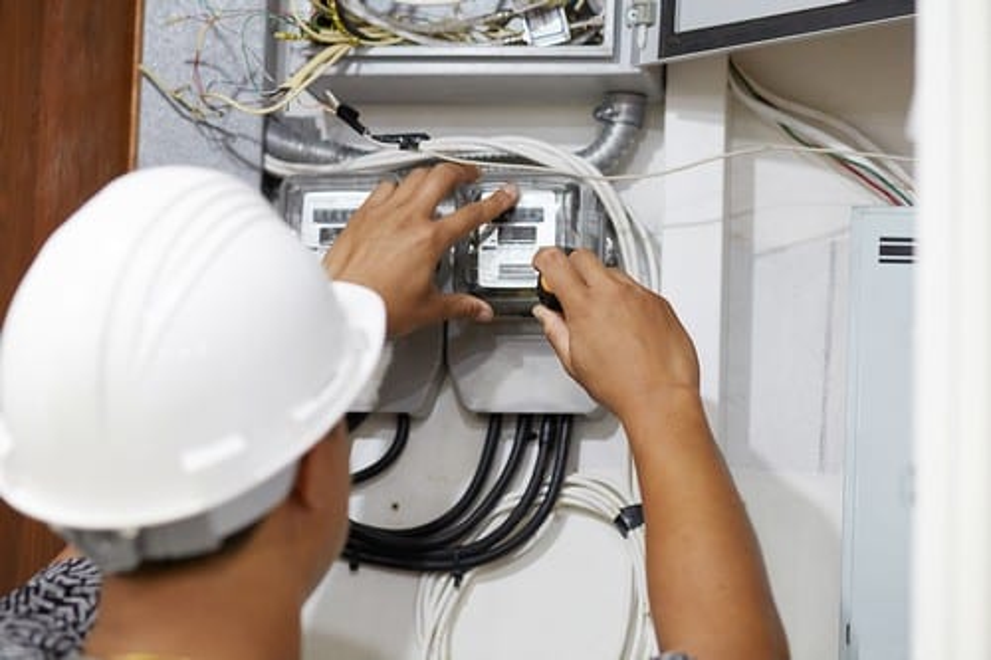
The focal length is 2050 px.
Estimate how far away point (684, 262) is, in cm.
182.3
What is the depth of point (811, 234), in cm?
184.6
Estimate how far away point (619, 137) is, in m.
1.840
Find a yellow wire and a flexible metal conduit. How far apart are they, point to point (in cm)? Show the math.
Yellow wire: at (290, 84), depth: about 184.4 cm
Flexible metal conduit: at (599, 151), depth: about 184.3 cm
Difference in the image plane: about 28.5 cm
Depth difference = 184.4 - 184.3 = 0.1 cm
Distance = sqrt(difference in the image plane^2 + depth difference^2) = sqrt(28.5^2 + 0.1^2) = 28.5 cm
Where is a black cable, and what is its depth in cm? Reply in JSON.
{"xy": [508, 526], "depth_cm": 182.5}
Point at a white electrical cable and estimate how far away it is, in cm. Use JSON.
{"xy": [524, 149], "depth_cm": 184.1}
